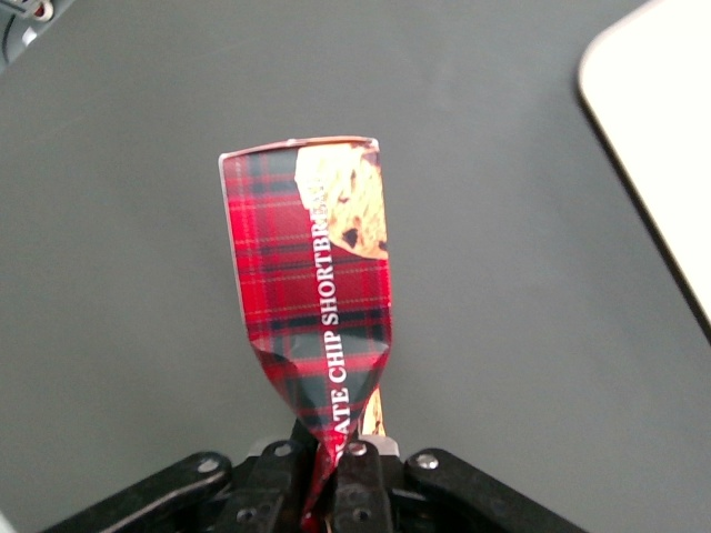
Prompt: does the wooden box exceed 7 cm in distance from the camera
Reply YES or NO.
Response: I can't find the wooden box in this picture.

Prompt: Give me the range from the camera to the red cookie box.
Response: 10.8 cm

